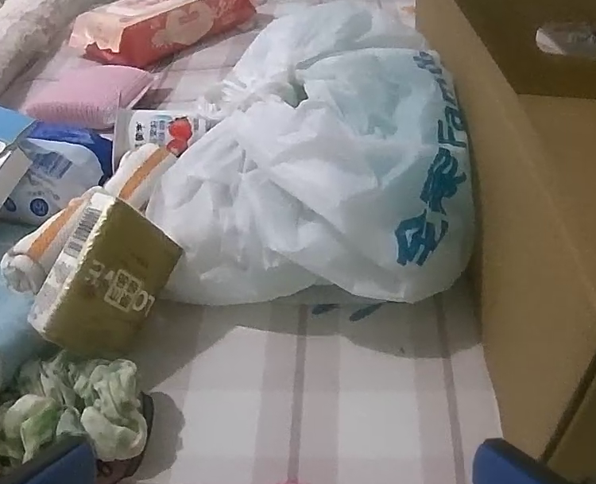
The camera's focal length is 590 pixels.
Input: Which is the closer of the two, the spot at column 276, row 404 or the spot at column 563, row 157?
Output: The spot at column 276, row 404
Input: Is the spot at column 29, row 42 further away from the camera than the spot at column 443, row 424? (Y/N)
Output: Y
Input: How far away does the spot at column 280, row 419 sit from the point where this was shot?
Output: 0.26 metres
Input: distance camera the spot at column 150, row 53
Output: 0.56 metres
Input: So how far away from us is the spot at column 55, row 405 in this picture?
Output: 0.23 metres
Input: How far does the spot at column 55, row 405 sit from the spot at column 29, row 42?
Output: 0.50 metres
